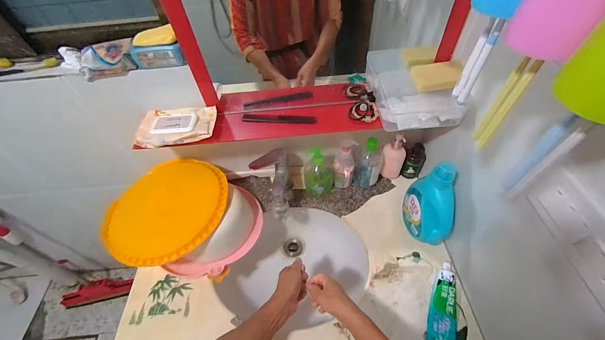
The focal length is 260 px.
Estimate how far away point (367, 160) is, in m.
0.71
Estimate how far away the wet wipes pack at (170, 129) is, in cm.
59.6
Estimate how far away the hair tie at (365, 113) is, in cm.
60.8
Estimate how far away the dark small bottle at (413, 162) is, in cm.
75.5
